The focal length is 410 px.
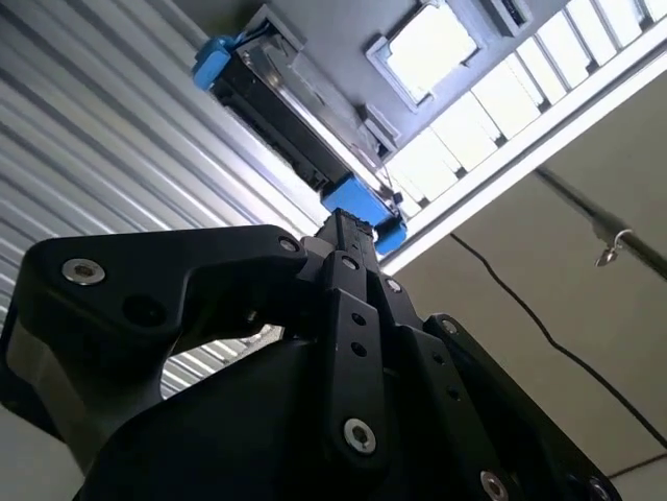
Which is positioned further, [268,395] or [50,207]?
[50,207]

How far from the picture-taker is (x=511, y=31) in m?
0.261

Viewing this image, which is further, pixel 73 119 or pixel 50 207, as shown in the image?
pixel 50 207

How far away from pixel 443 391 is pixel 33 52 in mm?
358

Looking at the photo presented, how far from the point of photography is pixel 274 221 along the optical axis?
1.207ft

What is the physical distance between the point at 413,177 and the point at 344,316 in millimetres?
274

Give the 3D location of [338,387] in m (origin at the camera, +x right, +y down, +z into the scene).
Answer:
(0.001, 0.024, 0.072)

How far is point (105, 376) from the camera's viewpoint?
0.225 feet

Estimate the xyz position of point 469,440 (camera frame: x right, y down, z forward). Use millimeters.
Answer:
(24, 34, 73)

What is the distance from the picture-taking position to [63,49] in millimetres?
292

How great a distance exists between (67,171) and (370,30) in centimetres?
26.7

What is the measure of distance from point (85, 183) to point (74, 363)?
331 millimetres

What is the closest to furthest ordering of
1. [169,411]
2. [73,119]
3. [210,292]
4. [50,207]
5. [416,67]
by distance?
[169,411]
[210,292]
[416,67]
[73,119]
[50,207]

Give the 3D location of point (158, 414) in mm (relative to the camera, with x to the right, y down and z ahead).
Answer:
(-26, 25, 61)

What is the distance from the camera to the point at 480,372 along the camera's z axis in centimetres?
10.2

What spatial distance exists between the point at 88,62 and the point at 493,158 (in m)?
0.318

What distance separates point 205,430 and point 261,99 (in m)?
0.135

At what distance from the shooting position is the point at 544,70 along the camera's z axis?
0.302 m

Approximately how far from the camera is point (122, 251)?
0.080 metres

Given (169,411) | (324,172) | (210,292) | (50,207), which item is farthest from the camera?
(50,207)

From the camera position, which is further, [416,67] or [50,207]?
[50,207]

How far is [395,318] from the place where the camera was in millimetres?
108

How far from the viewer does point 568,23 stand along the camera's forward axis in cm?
28.6
